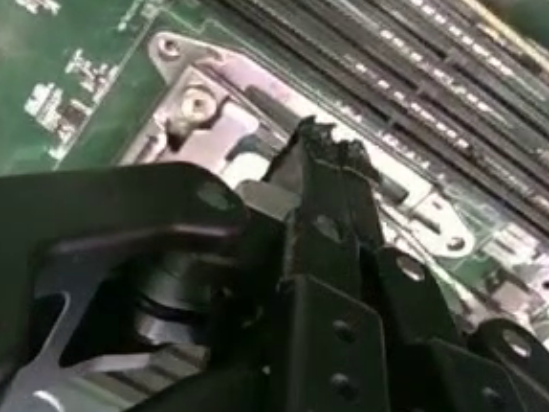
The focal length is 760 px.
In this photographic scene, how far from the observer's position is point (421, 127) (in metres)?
0.190

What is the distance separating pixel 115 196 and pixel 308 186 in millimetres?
42

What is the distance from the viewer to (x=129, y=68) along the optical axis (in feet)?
0.613

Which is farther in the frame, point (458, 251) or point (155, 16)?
point (458, 251)

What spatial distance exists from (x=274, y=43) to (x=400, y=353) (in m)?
0.096

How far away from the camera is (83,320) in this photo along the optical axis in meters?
0.104

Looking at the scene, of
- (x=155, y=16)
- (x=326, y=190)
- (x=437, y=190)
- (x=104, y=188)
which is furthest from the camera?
(x=437, y=190)

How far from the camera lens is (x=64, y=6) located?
179 millimetres

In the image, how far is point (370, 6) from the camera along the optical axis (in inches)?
6.82

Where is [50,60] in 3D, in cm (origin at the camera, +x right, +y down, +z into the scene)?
(-5.5, -3.6, 18.6)

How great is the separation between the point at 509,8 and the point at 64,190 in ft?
0.396

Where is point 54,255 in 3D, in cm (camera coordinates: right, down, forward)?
(-2.5, 0.6, 8.7)

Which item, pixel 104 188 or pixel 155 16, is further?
pixel 155 16

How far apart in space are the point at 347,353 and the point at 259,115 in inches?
4.24

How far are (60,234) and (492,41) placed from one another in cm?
12.4

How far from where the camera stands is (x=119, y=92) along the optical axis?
19.1 cm

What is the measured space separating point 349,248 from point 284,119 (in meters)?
0.076

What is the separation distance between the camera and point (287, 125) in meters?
0.191

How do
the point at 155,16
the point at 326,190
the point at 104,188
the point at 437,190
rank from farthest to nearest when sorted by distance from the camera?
the point at 437,190 → the point at 155,16 → the point at 326,190 → the point at 104,188

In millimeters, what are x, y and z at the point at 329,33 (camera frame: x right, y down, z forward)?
(13, -40, 177)

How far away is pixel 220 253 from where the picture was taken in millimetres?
109

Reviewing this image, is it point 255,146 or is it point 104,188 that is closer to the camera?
point 104,188

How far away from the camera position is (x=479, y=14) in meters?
0.172
